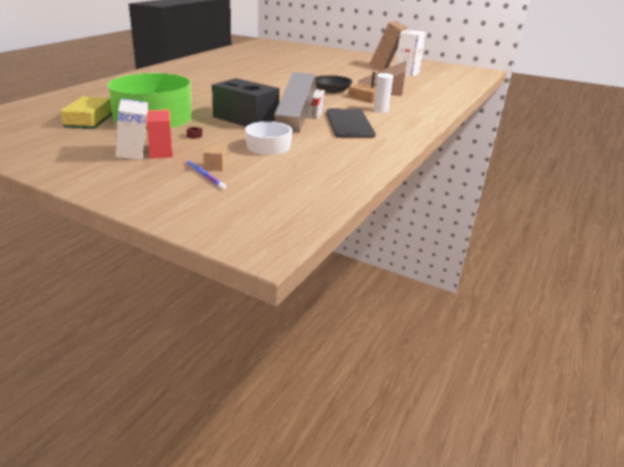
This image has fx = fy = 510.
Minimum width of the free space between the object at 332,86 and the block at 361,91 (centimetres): 1
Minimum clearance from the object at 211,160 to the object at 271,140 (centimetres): 6
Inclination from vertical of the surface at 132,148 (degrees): 0
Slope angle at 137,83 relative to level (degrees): 89
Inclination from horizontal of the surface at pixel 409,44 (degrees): 90
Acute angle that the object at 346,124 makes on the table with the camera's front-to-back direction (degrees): 7
